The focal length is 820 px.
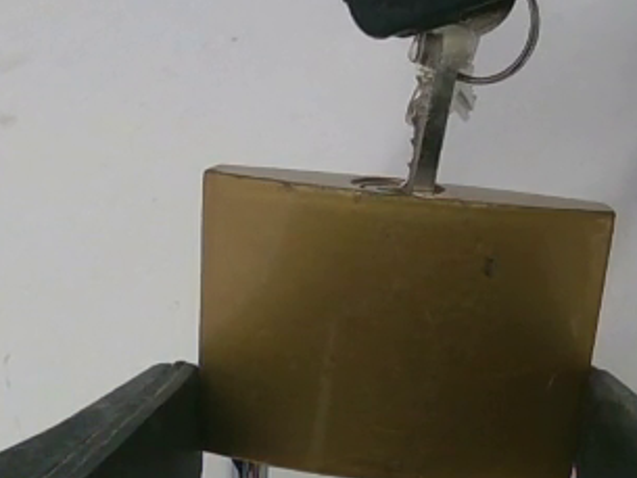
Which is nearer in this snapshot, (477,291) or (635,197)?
(477,291)

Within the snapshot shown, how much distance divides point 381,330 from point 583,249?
0.113 feet

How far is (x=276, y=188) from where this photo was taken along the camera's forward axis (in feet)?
0.426

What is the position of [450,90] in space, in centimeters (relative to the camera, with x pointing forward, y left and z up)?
(13.0, -2.1, 2.3)

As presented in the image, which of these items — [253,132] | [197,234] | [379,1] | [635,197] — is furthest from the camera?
[253,132]

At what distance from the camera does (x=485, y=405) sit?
0.129m

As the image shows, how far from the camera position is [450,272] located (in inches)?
4.95

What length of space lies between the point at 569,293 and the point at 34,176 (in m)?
0.241

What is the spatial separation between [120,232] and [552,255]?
0.653 ft

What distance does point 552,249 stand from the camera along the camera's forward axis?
125 mm

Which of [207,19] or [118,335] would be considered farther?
[207,19]

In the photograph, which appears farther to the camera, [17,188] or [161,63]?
[161,63]

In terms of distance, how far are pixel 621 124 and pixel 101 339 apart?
0.188 m

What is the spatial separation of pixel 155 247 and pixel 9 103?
0.102 metres

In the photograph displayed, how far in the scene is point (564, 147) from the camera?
0.900 ft

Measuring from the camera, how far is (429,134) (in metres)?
0.134

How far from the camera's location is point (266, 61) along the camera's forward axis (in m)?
0.325

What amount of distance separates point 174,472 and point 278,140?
18.8 cm

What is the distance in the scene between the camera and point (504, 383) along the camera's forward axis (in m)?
0.128

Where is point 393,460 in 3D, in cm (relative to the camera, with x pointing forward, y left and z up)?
(13.1, -1.2, -3.6)

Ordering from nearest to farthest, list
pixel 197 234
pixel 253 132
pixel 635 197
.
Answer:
pixel 635 197, pixel 197 234, pixel 253 132

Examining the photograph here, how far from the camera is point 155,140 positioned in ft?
1.029

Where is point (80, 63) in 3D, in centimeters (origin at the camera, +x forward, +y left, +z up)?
(34.5, 9.4, 7.0)
